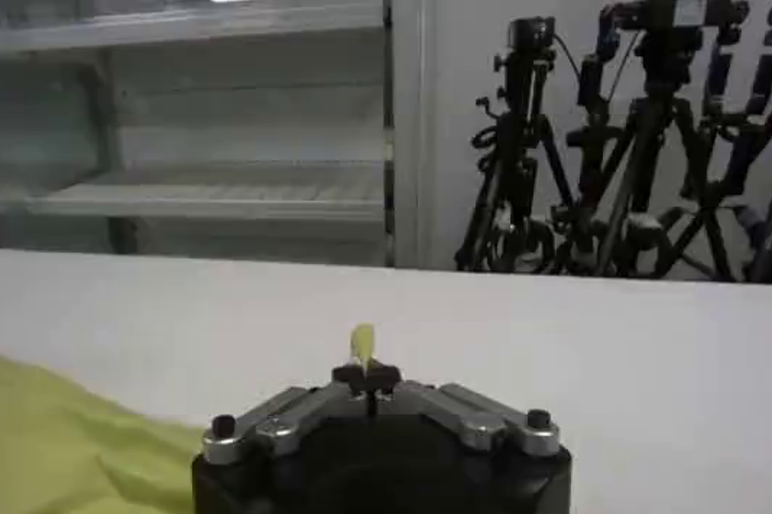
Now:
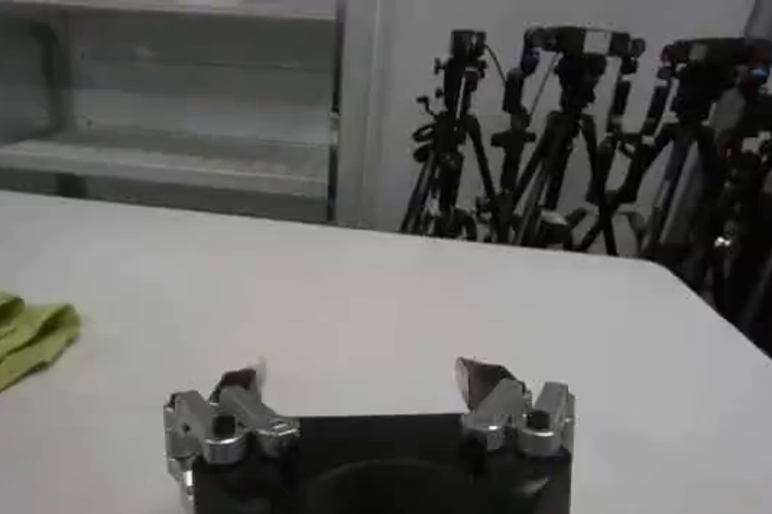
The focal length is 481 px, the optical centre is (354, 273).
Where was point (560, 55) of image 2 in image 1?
[642, 33]
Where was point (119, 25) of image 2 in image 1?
[157, 59]
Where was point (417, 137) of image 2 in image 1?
[476, 144]
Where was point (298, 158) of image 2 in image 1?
[351, 178]
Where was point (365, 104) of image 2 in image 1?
[416, 113]
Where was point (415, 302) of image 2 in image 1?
[528, 375]
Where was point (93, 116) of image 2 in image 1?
[138, 153]
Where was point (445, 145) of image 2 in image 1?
[514, 151]
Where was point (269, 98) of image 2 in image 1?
[314, 118]
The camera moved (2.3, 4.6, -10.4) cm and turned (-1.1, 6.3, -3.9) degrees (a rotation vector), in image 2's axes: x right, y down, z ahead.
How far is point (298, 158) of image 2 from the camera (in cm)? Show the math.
Match in image 1: (351, 178)
Lens distortion: small
Corrected for the turn = (351, 178) rotated by (1.1, -6.3, 3.9) degrees = (305, 166)
Disparity in y = 166 - 158 = 8 px, too small to triangulate
Depth by eye ≈ 128.0 cm
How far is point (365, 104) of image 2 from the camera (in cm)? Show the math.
Match in image 1: (416, 113)
Lens distortion: small
Corrected for the turn = (416, 113) rotated by (1.1, -6.3, 3.9) degrees = (374, 107)
Disparity in x = 374 - 365 = 9 px, too small to triangulate
Depth by eye ≈ 133.2 cm
